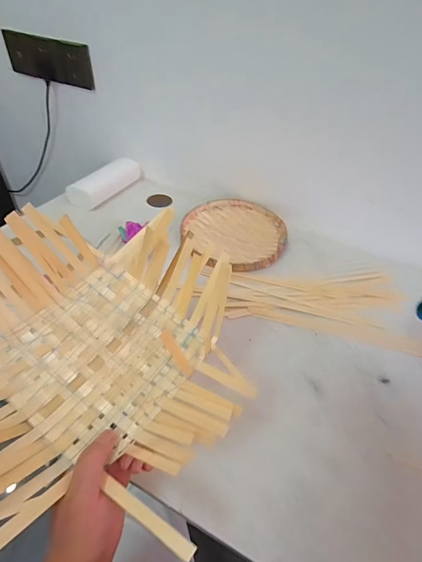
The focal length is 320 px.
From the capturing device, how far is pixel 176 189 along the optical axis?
2.739ft

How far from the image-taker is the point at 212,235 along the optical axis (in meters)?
0.659

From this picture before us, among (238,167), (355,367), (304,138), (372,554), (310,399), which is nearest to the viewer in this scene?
(372,554)

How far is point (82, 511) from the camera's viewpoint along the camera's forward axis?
0.239 meters

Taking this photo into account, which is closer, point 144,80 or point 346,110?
point 346,110

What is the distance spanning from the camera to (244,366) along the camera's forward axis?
0.450m

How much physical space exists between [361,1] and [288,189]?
12.97 inches

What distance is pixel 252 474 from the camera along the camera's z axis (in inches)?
13.87

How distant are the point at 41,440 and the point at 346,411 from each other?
353 mm

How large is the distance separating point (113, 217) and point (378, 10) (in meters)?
0.593

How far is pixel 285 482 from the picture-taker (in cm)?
35.1

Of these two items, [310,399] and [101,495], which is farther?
[310,399]

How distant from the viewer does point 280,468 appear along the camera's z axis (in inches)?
14.15

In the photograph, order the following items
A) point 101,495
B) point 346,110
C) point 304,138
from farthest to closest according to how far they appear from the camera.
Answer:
point 304,138 → point 346,110 → point 101,495

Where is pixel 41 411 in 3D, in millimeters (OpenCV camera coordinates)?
(-151, 116, 284)

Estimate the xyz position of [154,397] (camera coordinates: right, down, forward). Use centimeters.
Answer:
(-5.4, 11.3, 31.0)

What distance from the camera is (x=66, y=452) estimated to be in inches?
10.64

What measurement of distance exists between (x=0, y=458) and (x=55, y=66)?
82.9cm

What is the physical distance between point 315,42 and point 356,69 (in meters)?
0.092

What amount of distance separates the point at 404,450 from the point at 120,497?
33.4 cm

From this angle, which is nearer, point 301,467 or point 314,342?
point 301,467

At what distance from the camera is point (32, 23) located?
0.875 metres

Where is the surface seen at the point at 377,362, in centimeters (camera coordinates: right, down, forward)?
(24.6, 12.1, 47.3)
